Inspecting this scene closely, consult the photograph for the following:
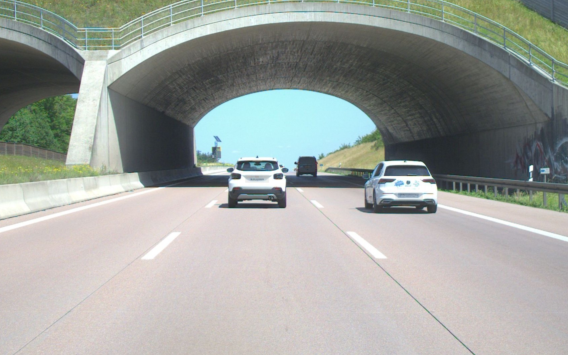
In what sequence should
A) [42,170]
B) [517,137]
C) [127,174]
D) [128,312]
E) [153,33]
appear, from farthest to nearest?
[517,137], [153,33], [127,174], [42,170], [128,312]

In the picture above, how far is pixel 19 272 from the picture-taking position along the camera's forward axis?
593 inches

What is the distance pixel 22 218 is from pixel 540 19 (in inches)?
1464

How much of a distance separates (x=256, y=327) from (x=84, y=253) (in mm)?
8259

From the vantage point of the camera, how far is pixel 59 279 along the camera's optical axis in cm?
1426

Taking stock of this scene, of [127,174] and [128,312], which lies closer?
[128,312]

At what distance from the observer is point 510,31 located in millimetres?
56703

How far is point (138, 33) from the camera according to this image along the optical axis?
56.9 m

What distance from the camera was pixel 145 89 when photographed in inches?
2424

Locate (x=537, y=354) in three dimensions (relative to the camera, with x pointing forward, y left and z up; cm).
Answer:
(902, -200, -139)

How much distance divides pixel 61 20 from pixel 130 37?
13.0 feet

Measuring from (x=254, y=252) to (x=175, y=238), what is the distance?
10.7 feet

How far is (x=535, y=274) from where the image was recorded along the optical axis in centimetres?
1524

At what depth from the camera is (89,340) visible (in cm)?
956

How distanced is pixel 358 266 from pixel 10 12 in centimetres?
4675

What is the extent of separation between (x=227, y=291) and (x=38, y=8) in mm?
49195

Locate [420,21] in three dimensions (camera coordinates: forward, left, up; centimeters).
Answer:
(5751, -686, 777)

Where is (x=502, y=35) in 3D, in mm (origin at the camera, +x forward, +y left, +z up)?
(56281, -10740, 6924)

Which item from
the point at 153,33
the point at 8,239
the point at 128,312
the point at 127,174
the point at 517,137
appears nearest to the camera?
the point at 128,312

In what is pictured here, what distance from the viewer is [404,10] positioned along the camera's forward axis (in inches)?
2281

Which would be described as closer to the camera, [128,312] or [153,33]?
[128,312]

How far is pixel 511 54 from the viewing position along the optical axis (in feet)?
177

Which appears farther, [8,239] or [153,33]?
[153,33]
